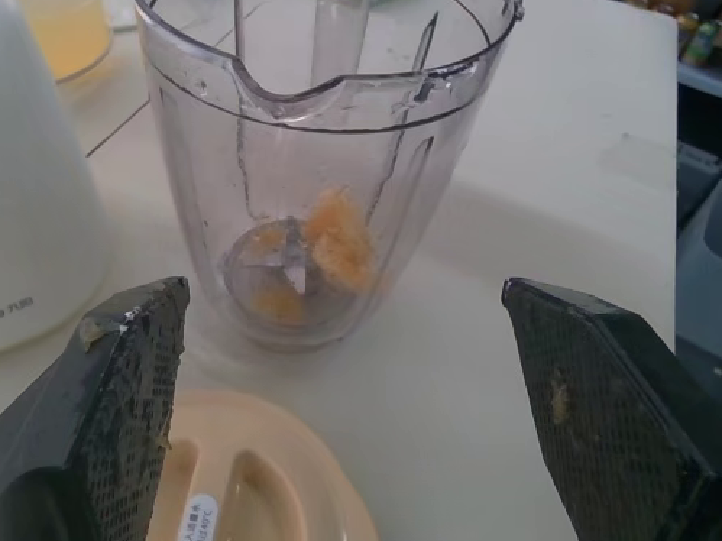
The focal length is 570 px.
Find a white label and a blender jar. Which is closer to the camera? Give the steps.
White label: pixel (198, 524), depth: about 20.2 cm
Blender jar: pixel (324, 41), depth: about 25.5 cm
Depths: 20.2 < 25.5
Closer to the camera: white label
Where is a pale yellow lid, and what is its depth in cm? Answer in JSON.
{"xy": [259, 517], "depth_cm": 22.6}
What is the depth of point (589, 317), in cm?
7.4
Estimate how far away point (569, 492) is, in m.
0.079
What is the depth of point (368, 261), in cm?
23.4
